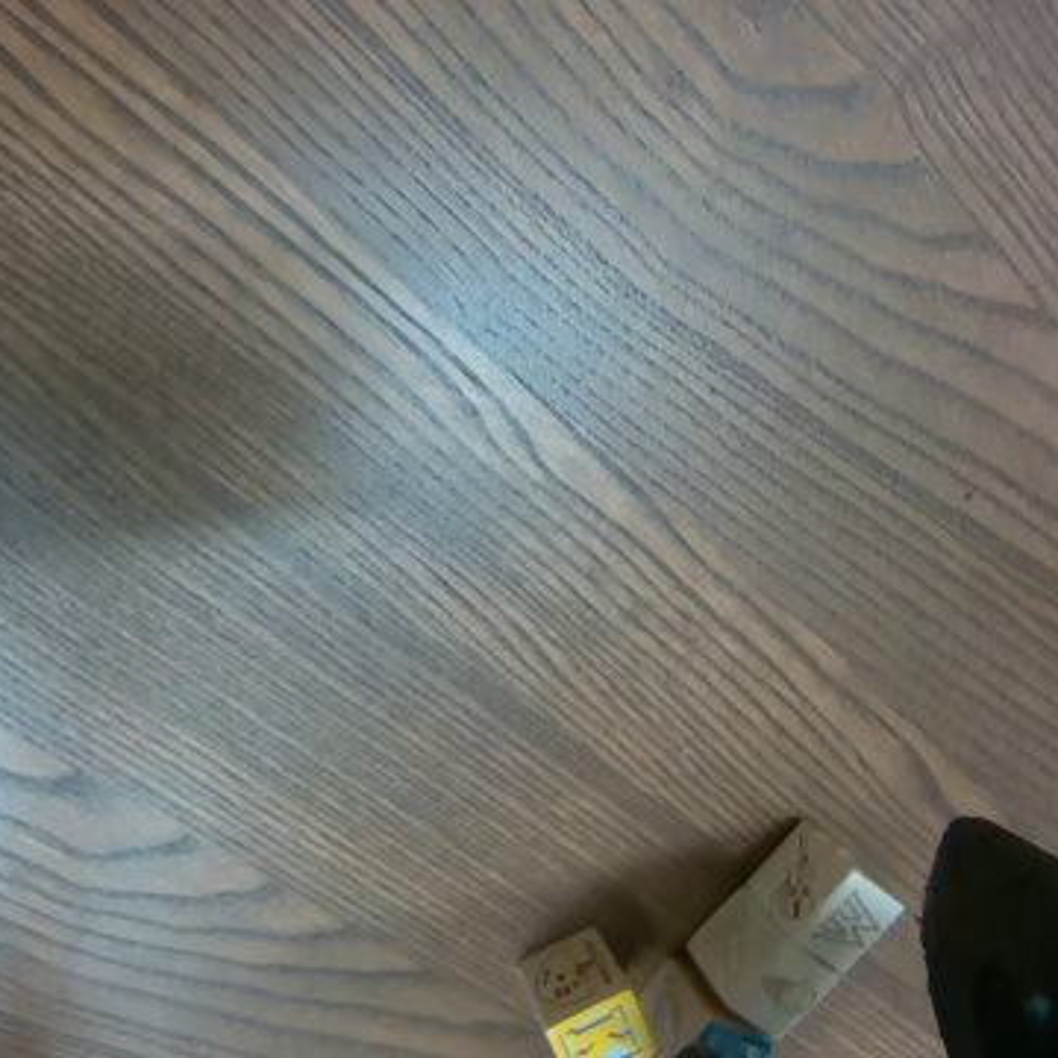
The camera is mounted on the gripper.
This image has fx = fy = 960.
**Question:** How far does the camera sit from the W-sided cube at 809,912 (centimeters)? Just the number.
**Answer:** 30.1

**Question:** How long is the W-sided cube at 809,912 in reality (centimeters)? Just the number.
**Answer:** 6.0

